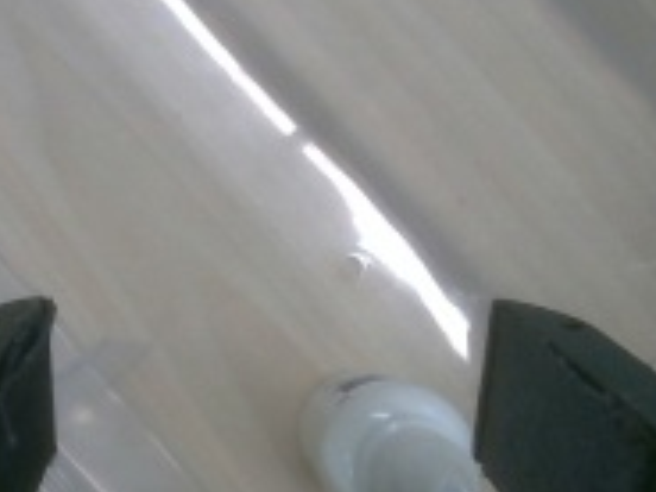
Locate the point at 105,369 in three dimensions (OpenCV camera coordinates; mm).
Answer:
(-60, 33, 200)

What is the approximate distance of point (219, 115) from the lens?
211 mm

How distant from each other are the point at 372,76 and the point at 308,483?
111 mm

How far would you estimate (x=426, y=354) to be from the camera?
0.213 metres

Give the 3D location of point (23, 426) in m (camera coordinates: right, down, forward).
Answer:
(-0.033, 0.020, 0.079)

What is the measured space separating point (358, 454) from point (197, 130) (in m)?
0.102

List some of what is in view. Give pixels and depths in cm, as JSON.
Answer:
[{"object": "small white tube", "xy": [393, 458], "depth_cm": 14.5}]

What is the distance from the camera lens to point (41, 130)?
20.4cm

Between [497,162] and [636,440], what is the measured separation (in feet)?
0.497

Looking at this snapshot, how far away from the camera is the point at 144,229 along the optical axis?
0.674 ft

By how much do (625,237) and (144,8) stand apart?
0.144m

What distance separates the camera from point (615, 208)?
8.83 inches

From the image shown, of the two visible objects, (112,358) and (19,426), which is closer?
(19,426)

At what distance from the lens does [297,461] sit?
0.206m

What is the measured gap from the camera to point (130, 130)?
207 millimetres

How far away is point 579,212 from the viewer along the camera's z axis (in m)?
0.223

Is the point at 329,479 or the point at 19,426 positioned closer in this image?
the point at 19,426
